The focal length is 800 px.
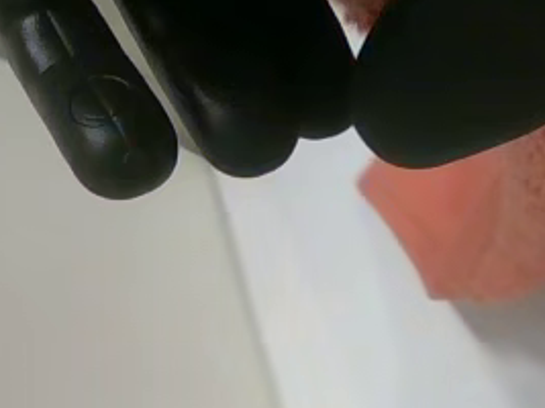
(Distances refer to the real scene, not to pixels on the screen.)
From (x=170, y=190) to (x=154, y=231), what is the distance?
89mm

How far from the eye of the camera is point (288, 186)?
611 mm

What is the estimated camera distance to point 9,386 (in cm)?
40.0

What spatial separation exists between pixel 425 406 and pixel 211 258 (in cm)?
29.1

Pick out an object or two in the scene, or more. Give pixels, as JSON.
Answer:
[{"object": "towel", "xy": [517, 221]}]

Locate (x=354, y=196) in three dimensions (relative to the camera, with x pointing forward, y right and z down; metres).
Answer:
(0.510, 0.053, -0.005)

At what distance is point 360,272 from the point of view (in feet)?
1.54

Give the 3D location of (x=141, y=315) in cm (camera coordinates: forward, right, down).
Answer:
(51.3, -8.1, 7.0)

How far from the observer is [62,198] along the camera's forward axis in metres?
0.58

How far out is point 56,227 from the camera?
54.5 cm

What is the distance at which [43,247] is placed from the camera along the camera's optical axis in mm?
516

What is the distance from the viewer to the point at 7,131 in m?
0.62

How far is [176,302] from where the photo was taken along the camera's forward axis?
0.55 m
